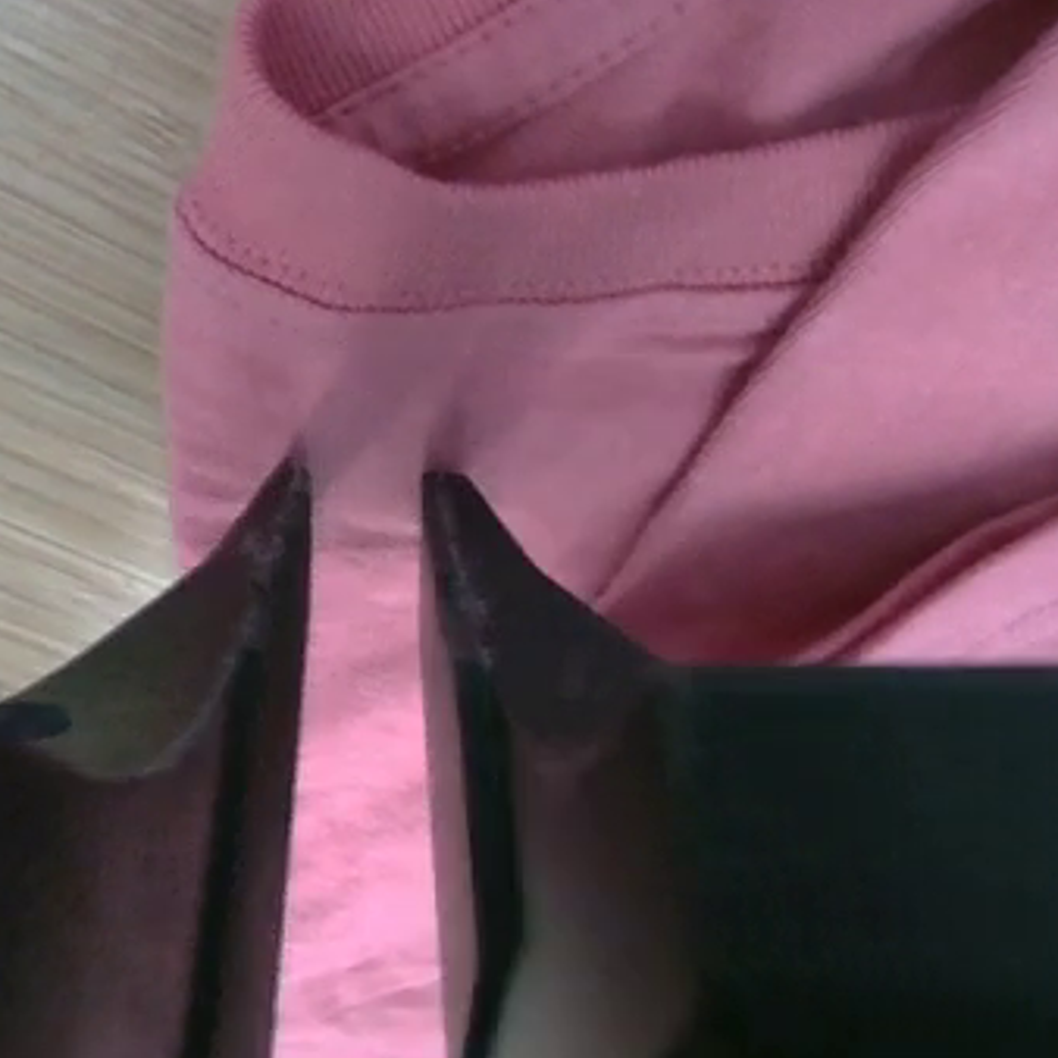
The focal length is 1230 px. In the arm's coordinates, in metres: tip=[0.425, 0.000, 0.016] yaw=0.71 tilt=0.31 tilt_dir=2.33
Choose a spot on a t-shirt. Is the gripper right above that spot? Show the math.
T-shirt: pixel (824, 154)
Where the gripper would land: (373, 498)
Error right in the picture ≈ 0.045 m
Error up in the picture ≈ 0.047 m
Picture right, in the arm's axes = (cos(yaw), sin(yaw)) = (cos(0.71), sin(0.71)) = (0.758, 0.652)
Picture up, in the arm's axes = (-sin(yaw), cos(yaw)) = (-0.652, 0.758)
Move = error right × picture right + error up × picture up = 0.045 × (0.758, 0.652) + 0.047 × (-0.652, 0.758) = (0.003, 0.065) m
New position = tip + move = (0.425, 0.000) + (0.003, 0.065) = (0.428, 0.065) m
Distance to move = √(0.003² + 0.065²) = 0.065 m
Lined up (within 0.02 m)? 0.065 ≥ 0.02, so no
